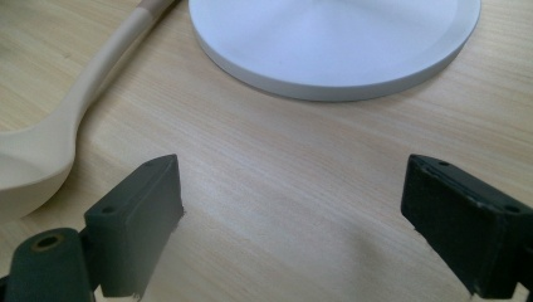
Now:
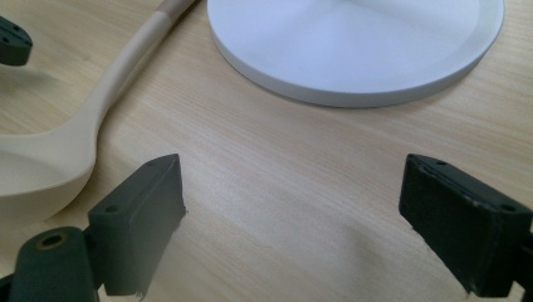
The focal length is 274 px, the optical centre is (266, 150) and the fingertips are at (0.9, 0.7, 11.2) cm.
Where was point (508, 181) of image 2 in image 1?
[483, 172]
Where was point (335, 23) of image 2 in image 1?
[316, 20]
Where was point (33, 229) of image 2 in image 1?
[10, 228]
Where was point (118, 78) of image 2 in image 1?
[98, 76]
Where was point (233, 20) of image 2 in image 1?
[214, 17]
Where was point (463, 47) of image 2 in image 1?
[441, 39]
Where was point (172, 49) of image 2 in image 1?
[154, 45]
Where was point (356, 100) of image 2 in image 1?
[335, 93]
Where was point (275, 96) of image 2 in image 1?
[256, 91]
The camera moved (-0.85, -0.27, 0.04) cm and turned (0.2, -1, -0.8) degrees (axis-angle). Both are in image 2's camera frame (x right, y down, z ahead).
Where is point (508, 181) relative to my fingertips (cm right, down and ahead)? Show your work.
Match in image 1: (483, 172)
Lens distortion: small
With the camera's turn undone = (483, 172) rotated by (-0.2, 1, 0.8) degrees = (491, 176)
Shift in x = 491 - 508 = -17 px
Pixels from centre = 491 - 266 = 225 px
Depth = (focal length * move right - pixels from centre * move ahead) / shift = (274 * (-0.85) - 225 * 0.04) / (-17) = (-232.9 - 9) / (-17) = -241.9 / (-17) = 14.2 cm
Right of the camera ~ 12.7 cm
Down from the camera ~ 1.6 cm
From the fingertips = (right, down, depth) - fingertips = (12.7, 1.6, 14.2) - (0.9, 0.7, 11.2) = (11.8, 0.9, 3.0) cm
If I closed now, would that point be between the fingertips? no
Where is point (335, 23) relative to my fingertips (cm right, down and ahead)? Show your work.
Match in image 1: (316, 20)
Lens distortion: small
With the camera's turn undone = (316, 20) rotated by (-0.2, 1, 0.8) degrees = (323, 21)
Shift in x = 323 - 335 = -12 px
Pixels from centre = 323 - 266 = 57 px
Depth = (focal length * move right - pixels from centre * move ahead) / shift = (274 * (-0.85) - 57 * 0.04) / (-12) = (-232.9 - 2.28) / (-12) = -235.18 / (-12) = 19.6 cm
Right of the camera = (x - centre x) * depth / focal length = (335 - 266) * 19.6 / 274 = 4.9 cm
Down from the camera = (y - centre y) * depth / focal length = (23 - 150) * 19.6 / 274 = -9.1 cm
From the fingertips = (right, down, depth) - fingertips = (4.9, -9.1, 19.6) - (0.9, 0.7, 11.2) = (4.0, -9.8, 8.4) cm
If I closed now, would that point be between the fingertips? no
